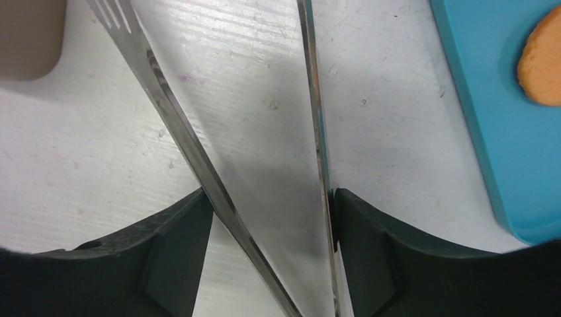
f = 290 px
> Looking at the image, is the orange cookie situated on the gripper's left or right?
right
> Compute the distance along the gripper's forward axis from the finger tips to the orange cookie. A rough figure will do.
1 inch
